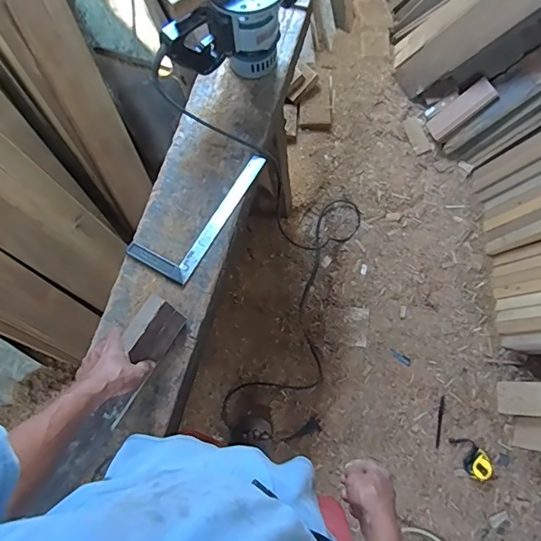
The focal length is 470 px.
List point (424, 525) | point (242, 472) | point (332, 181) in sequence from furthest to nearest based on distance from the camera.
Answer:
1. point (332, 181)
2. point (424, 525)
3. point (242, 472)

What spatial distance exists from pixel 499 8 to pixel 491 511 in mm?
1428

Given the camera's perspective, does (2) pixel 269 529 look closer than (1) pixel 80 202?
Yes

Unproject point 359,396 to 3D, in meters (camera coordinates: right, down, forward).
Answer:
(0.266, 0.378, 1.399)

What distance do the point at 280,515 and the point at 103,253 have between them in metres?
0.945

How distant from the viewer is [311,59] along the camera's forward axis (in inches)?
63.40

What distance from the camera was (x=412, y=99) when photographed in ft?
5.373

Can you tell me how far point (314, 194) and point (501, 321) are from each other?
0.713 meters

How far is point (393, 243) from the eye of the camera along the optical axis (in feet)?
5.065

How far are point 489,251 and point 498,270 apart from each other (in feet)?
0.235

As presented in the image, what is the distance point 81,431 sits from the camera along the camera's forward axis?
2.291ft

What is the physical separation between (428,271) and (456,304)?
13.4 cm

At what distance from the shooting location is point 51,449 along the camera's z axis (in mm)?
550

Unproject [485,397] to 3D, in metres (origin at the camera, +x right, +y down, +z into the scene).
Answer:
(0.640, 0.379, 1.387)

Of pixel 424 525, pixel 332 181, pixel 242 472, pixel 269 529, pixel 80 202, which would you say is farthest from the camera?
pixel 332 181

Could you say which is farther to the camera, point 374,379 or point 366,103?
point 366,103

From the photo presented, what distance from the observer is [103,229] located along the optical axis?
1.199m

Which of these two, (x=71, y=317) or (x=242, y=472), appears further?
(x=71, y=317)

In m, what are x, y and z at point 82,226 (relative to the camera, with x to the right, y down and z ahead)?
(-0.459, -0.107, 1.134)

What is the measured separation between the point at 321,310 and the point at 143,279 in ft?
2.465

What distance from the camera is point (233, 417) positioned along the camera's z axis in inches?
54.26

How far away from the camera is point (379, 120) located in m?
1.632

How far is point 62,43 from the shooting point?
39.70 inches
